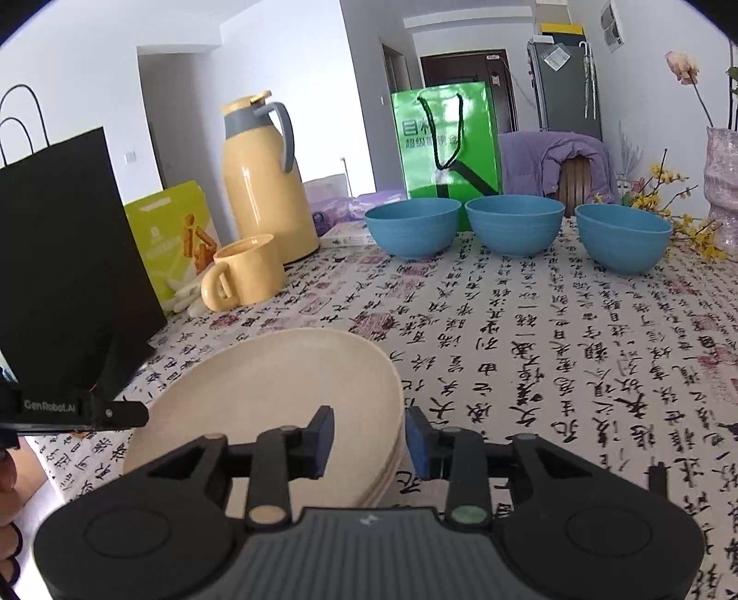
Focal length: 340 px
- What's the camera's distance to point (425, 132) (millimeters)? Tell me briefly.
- About 525 mm.
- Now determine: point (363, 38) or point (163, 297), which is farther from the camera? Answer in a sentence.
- That would be point (363, 38).
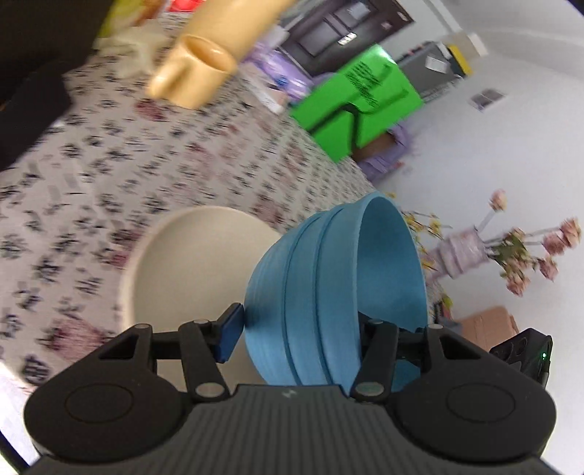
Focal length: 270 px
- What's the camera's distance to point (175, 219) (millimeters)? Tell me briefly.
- About 206 mm.
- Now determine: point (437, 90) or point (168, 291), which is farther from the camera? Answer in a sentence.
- That would be point (437, 90).
